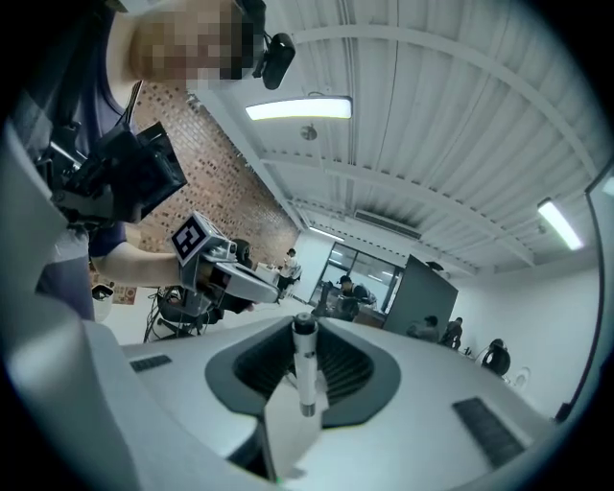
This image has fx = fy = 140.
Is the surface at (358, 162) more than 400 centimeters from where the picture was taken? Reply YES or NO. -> NO
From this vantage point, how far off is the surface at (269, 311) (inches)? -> It's 119.2 inches away.
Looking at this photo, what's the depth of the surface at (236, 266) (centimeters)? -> Looks like 24.6 centimeters.
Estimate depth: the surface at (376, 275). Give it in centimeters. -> About 432.6 centimeters from the camera.
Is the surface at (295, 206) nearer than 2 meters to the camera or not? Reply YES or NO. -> NO
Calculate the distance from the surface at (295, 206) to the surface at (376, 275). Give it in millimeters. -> About 3366 millimeters apart.
